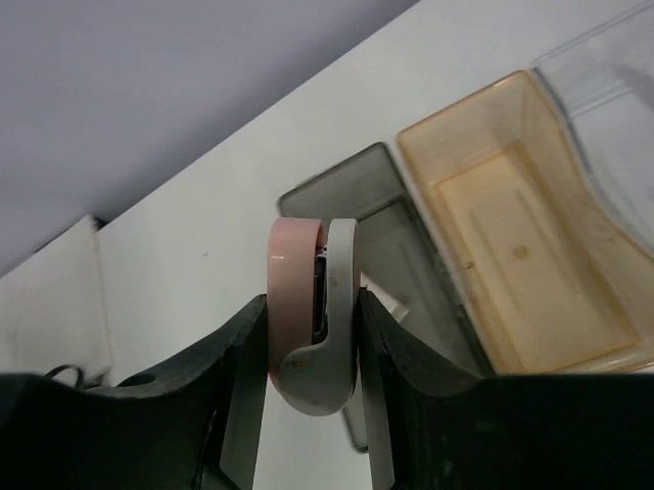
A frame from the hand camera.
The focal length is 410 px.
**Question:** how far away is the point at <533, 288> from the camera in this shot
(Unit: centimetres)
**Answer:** 24.5

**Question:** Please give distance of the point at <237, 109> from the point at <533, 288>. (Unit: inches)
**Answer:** 12.5

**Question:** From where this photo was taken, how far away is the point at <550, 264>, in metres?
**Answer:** 0.245

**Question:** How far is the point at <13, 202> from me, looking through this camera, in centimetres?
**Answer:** 41.1

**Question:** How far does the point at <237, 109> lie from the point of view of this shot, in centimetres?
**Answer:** 40.8

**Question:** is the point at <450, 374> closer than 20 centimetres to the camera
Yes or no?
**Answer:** Yes.

